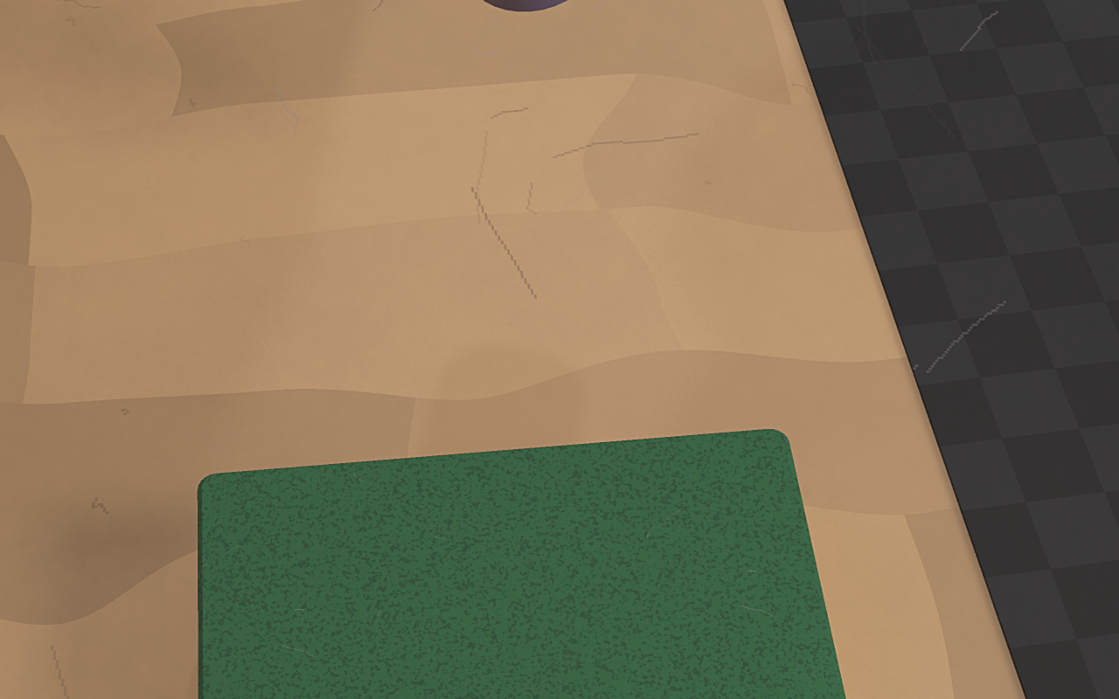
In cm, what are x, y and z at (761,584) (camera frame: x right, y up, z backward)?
(3.7, -4.3, -41.1)

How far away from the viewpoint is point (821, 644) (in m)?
0.402

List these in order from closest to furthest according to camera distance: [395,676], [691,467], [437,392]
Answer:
1. [395,676]
2. [691,467]
3. [437,392]

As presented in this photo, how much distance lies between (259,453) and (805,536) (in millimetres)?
122

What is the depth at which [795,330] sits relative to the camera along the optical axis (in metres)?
0.494

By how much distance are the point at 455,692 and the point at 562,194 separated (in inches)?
6.26

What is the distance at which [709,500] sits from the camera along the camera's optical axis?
42.3 cm

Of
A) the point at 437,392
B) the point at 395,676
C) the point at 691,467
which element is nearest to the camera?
the point at 395,676

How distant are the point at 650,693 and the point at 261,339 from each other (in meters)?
0.140

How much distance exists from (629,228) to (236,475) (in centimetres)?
12.8

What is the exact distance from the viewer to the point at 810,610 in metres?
0.407

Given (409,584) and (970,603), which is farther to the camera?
(970,603)

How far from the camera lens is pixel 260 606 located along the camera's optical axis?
1.335 feet

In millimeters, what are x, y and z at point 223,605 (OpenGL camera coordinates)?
(-61, -46, -407)

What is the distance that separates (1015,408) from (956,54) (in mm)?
112

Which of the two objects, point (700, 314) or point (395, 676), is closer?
point (395, 676)

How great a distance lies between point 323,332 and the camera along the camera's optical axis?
492 mm

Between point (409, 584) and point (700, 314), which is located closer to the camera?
point (409, 584)

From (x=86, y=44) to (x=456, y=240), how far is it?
4.48 inches

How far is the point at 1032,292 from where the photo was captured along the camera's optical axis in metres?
0.500

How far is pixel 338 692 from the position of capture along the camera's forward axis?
1.297ft

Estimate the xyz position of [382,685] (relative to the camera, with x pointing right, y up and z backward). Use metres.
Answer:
(-0.031, -0.059, -0.396)

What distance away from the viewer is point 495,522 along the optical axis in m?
0.419
